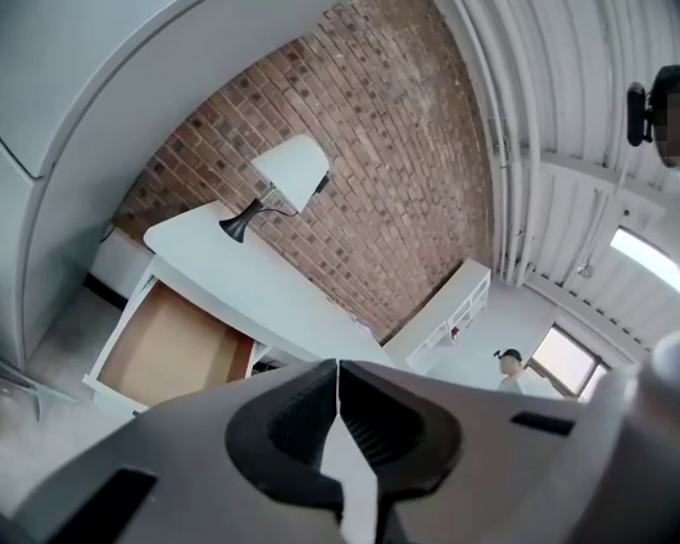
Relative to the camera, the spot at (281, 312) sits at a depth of 470 mm.
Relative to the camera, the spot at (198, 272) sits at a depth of 293 mm.
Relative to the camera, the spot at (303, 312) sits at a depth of 598 mm.
